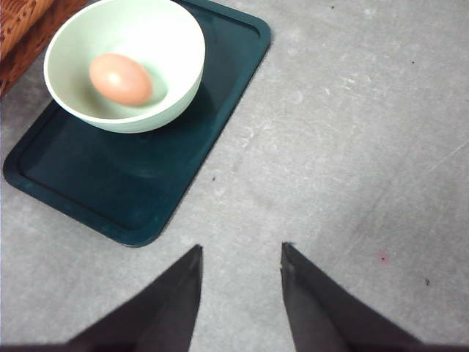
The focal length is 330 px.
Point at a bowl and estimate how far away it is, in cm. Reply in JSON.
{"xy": [155, 32], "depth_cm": 31.9}
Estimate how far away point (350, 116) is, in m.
0.323
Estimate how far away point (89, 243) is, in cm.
28.3
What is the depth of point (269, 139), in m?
0.316
